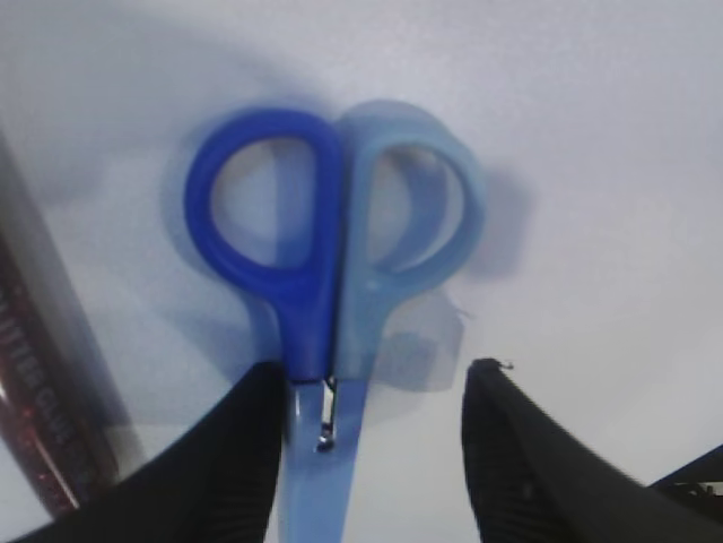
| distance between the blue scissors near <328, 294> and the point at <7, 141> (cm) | 6 |
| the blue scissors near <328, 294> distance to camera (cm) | 10 |
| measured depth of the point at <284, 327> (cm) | 11 |
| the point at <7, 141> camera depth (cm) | 9 |
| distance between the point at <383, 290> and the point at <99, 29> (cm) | 6 |
